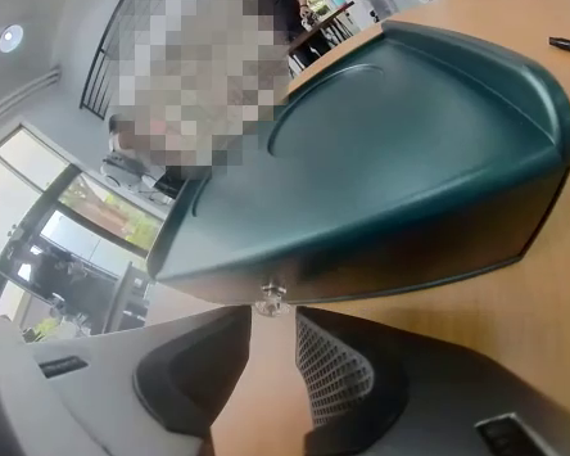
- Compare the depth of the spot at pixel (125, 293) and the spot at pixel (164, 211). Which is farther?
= spot at pixel (164, 211)
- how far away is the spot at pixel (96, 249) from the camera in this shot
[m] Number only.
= 3.03
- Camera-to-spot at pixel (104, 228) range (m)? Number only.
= 3.28
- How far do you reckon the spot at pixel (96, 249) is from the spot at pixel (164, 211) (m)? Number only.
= 1.85
